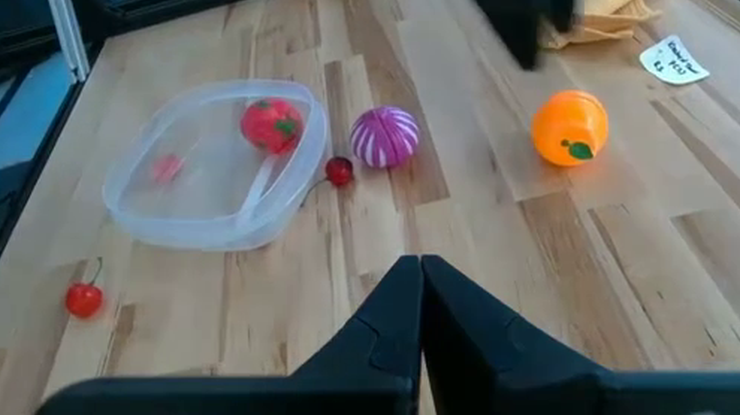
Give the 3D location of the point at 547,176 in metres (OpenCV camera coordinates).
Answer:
(0.135, -0.024, 0.368)

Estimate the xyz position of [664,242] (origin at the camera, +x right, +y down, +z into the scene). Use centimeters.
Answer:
(19.2, 2.3, 31.3)

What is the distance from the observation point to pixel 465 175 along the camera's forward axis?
386mm

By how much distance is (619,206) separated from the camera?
0.337 meters

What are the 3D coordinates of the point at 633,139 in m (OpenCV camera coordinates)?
(0.205, -0.053, 0.373)

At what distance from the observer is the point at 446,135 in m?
0.421

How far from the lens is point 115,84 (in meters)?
0.601

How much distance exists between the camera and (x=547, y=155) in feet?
1.192

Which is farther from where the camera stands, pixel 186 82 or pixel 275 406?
pixel 186 82

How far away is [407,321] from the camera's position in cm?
7.4

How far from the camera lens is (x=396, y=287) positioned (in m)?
0.088

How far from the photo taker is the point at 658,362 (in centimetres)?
26.8

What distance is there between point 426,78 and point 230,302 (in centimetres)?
28.0

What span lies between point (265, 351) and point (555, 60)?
0.364m

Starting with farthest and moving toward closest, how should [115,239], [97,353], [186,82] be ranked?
1. [186,82]
2. [115,239]
3. [97,353]

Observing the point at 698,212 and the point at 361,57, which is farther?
the point at 361,57

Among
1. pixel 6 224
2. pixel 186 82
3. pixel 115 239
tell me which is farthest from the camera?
pixel 186 82

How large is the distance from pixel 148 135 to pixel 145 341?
0.195 m

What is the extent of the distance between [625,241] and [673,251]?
0.092 ft

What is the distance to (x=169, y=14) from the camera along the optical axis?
2.264ft

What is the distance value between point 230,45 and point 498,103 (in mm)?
355

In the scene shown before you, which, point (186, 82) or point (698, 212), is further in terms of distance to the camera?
point (186, 82)

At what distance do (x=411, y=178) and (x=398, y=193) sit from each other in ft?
0.061
